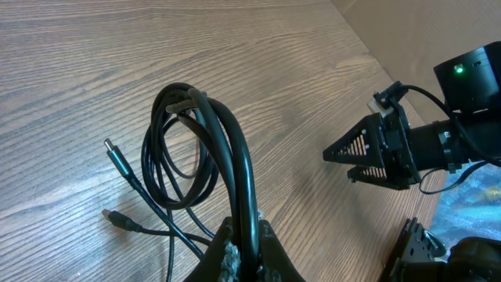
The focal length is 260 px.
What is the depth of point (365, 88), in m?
0.69
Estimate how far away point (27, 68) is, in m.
0.29
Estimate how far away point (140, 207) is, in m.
0.29
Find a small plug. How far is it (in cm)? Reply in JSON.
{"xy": [120, 220], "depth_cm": 26.8}
